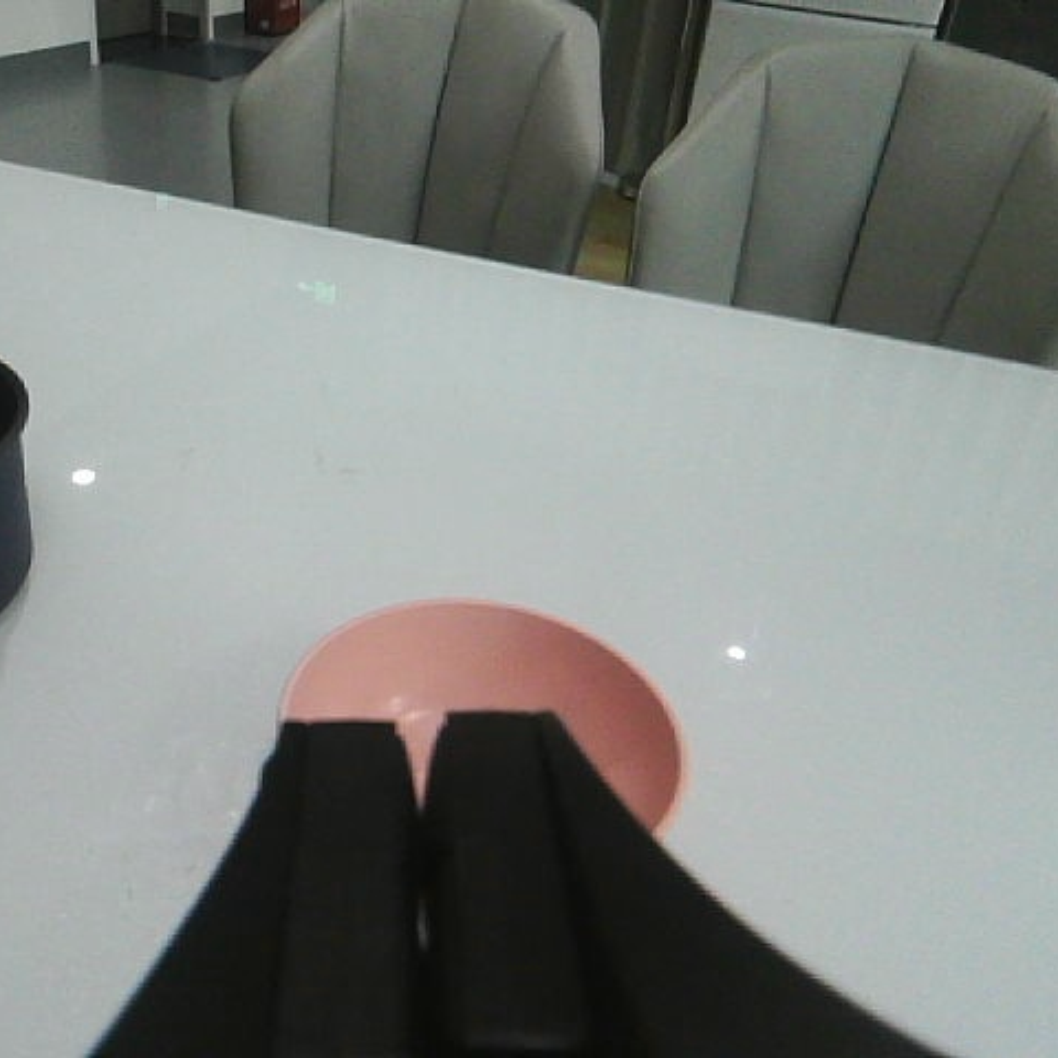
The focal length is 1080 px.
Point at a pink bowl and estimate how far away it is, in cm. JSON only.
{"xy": [413, 662], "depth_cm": 41.0}
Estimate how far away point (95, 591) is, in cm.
48.9
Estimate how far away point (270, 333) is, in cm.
75.8
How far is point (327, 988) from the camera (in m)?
0.077
